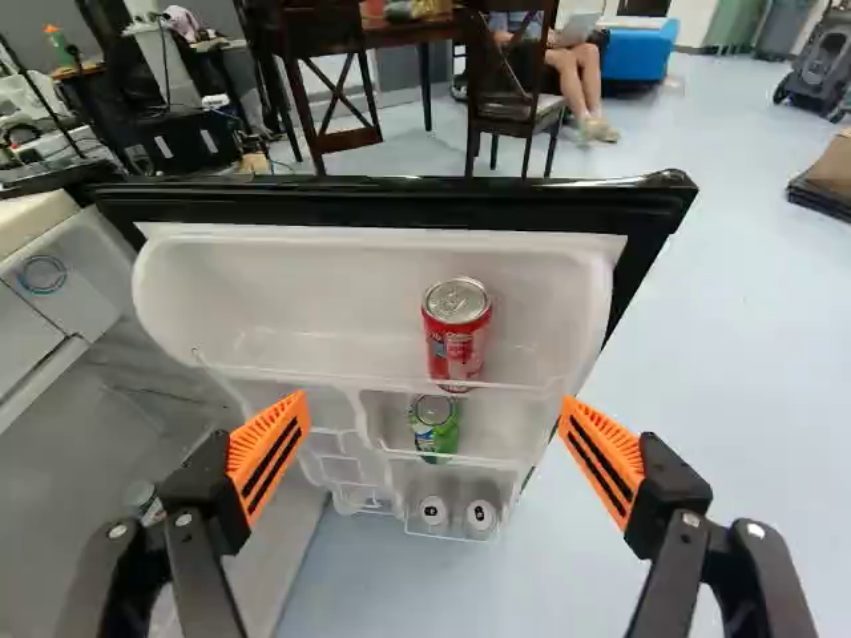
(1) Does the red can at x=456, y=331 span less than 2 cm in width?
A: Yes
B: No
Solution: B
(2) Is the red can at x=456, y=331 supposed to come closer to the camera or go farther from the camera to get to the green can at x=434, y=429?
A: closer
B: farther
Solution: B
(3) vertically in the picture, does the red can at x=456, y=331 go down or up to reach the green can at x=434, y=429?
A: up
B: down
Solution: B
